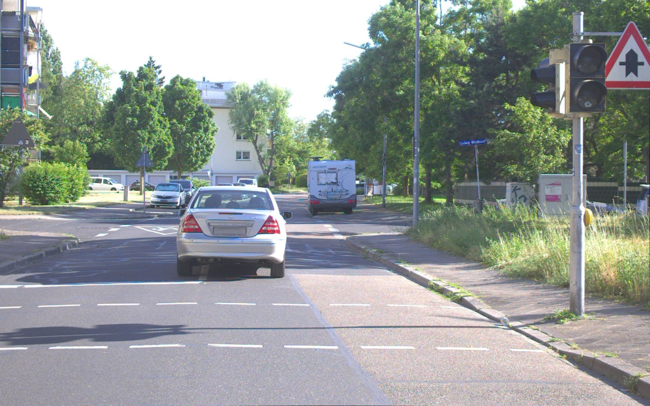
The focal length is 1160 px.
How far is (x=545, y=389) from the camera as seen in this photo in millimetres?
8962

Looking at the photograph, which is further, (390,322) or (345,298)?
(345,298)

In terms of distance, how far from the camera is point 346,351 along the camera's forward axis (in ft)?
35.2

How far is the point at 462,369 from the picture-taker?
9702 millimetres

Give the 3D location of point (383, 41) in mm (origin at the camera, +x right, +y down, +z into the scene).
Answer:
(2851, -7344, 54423)

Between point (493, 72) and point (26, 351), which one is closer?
point (26, 351)

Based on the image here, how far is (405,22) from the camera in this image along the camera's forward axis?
53842mm

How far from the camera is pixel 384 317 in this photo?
528 inches

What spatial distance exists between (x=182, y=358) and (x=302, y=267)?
1104 cm

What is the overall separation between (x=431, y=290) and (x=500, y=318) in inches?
148

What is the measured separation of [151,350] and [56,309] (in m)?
3.83

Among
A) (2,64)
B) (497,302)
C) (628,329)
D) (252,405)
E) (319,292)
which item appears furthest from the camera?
(2,64)

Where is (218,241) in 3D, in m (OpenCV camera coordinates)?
(-1.51, 0.62, 16.79)

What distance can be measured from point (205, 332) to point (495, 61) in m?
39.2

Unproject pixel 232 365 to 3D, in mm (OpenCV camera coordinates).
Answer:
(-746, 1368, 9564)

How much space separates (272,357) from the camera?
10193 mm

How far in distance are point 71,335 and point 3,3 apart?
51570mm

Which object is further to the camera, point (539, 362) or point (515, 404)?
point (539, 362)

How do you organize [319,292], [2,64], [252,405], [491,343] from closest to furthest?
[252,405]
[491,343]
[319,292]
[2,64]

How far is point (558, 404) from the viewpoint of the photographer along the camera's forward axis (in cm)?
831

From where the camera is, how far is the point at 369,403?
26.8 ft

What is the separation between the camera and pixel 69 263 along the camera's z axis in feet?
72.5

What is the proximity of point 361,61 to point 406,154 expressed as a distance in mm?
9552
